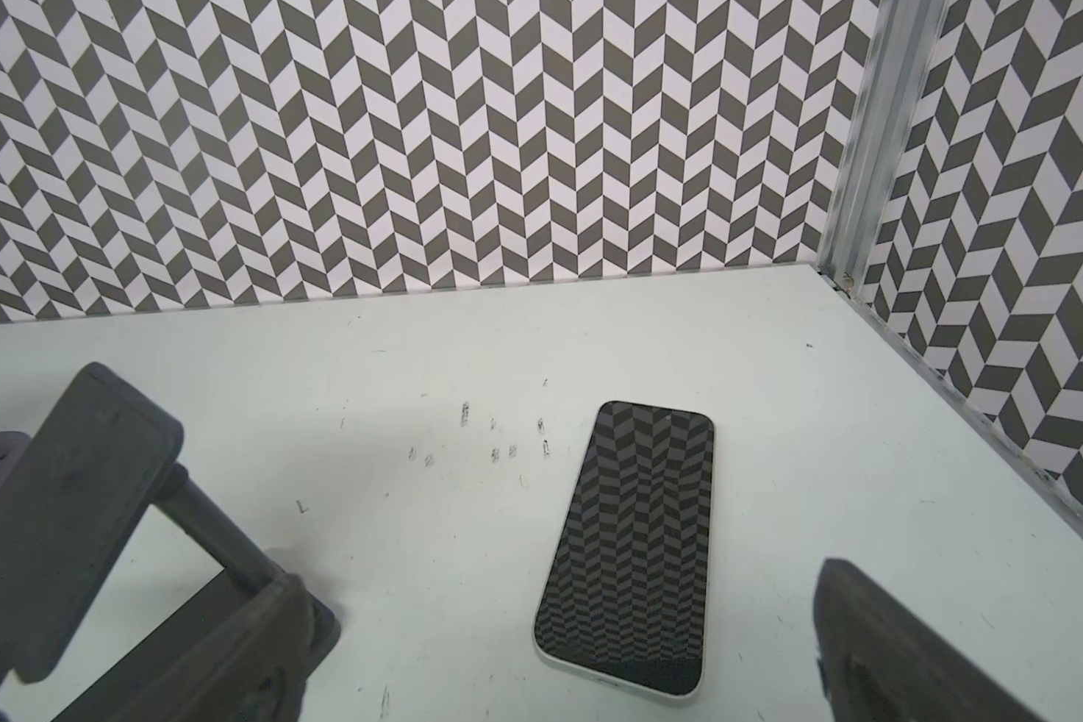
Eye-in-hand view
Ignore everything else; how wide is the phone @ (620, 620), in cm?

7.1cm

How long is the phone @ (620, 620), measured along its longest visible side, in cm?

15.3cm

